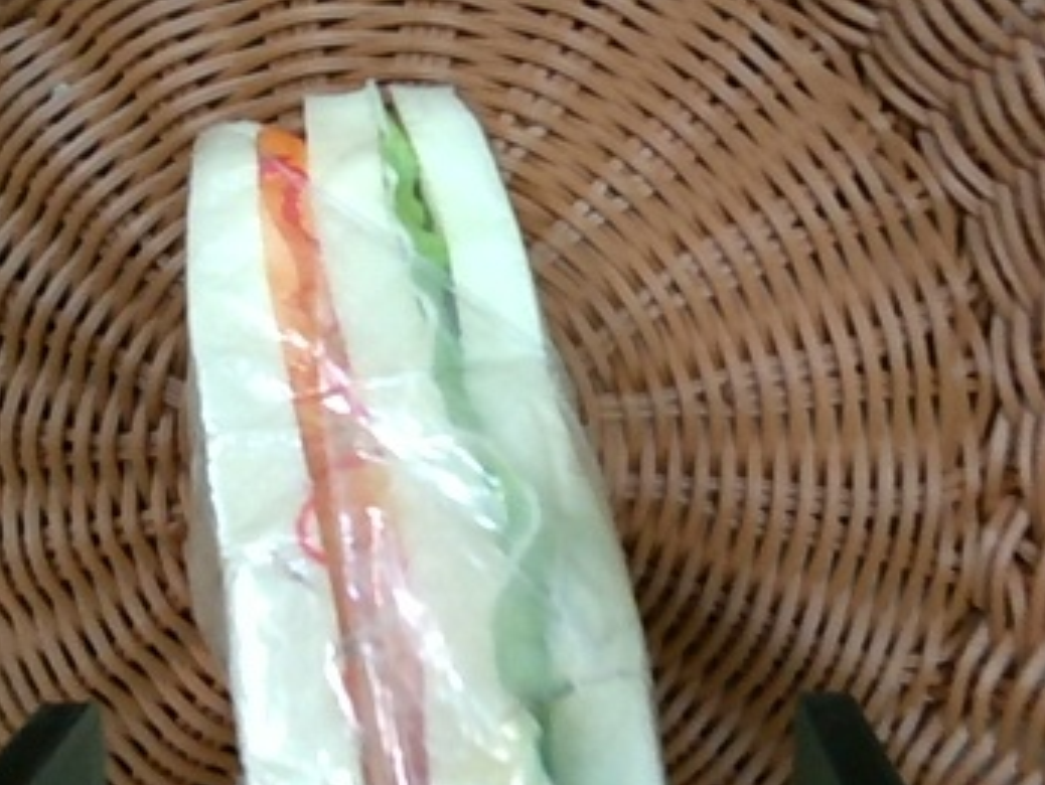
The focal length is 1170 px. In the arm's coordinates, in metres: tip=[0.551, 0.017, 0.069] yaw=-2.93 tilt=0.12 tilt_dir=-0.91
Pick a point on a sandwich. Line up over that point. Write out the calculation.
Sandwich: at (415, 569)
Spot straight below the gripper: (441, 661)
Gap right in the image ~ 0.000 m
Gap up in the image ~ 0.021 m
Image right, in the arm's axes = (cos(yaw), sin(yaw)) = (cos(-2.93), sin(-2.93)) = (-0.978, -0.210)
Image up, in the arm's axes = (-sin(yaw), cos(yaw)) = (0.210, -0.978)
Move = gap right * image right + gap up * image up = 0.000 * (-0.978, -0.210) + 0.021 * (0.210, -0.978) = (0.004, -0.021) m
Goal = tip + move = (0.551, 0.017) + (0.004, -0.021) = (0.555, -0.004) m
Length of the move = sqrt(0.004**2 + (-0.021)**2) = 0.021 m
Lined up to begin with (within 0.02 m)? 0.021 >= 0.02, so no
